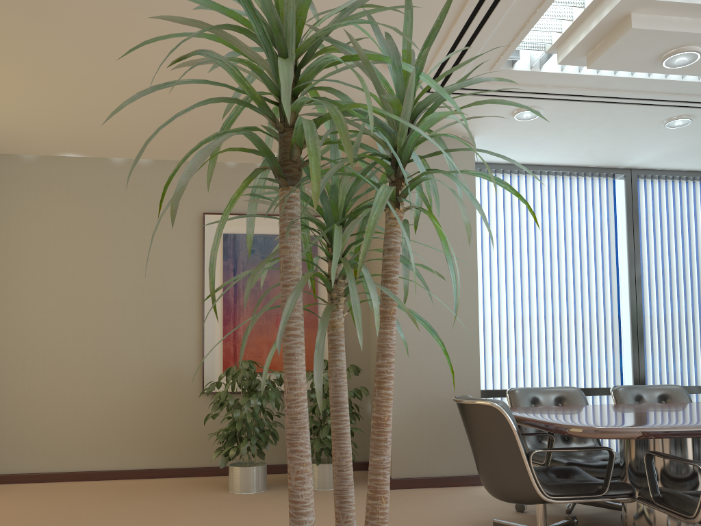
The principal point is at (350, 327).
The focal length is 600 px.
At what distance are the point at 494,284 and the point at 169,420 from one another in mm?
3446

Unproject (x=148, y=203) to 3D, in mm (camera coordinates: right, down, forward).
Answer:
(-1938, -1193, 5804)

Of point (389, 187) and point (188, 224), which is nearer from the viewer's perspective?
point (389, 187)

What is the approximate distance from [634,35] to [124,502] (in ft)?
15.3

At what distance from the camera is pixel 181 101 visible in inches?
179

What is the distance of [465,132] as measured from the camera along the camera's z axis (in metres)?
5.24

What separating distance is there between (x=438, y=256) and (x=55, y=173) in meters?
3.67

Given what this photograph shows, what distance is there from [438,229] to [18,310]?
531 centimetres

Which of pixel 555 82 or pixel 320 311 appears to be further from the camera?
pixel 320 311

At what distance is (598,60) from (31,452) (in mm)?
5522

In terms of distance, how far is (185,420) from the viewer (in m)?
5.73

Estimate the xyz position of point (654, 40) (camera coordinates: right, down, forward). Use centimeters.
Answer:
(172, -163, 343)

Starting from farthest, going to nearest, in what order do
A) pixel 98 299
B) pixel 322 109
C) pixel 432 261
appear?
1. pixel 98 299
2. pixel 432 261
3. pixel 322 109

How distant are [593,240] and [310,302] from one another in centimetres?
301

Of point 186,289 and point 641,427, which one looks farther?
point 186,289

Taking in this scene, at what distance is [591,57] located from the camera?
3.70 metres

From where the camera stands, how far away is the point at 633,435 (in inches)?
106

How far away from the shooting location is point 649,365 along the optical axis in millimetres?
6278

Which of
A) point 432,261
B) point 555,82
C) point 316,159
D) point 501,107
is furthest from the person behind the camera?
point 432,261

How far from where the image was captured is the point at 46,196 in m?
5.67

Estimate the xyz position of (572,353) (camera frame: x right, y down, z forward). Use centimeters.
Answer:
(227, 26, 616)

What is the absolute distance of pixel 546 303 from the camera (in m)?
6.14

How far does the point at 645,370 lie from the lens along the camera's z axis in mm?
6317
